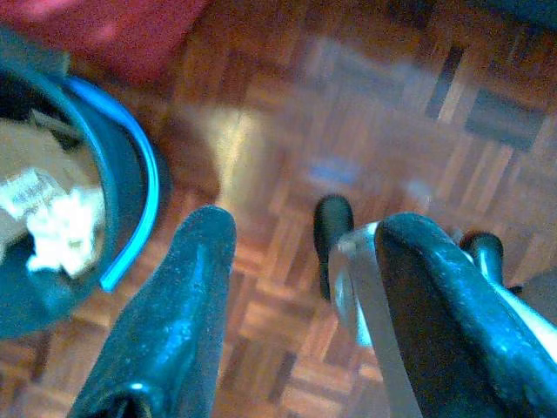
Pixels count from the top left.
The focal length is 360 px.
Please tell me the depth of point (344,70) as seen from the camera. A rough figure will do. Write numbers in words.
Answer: Sixty-two centimetres
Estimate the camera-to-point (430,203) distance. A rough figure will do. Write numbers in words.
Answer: Sixty-five centimetres
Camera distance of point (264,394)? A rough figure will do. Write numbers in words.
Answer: Seventy centimetres
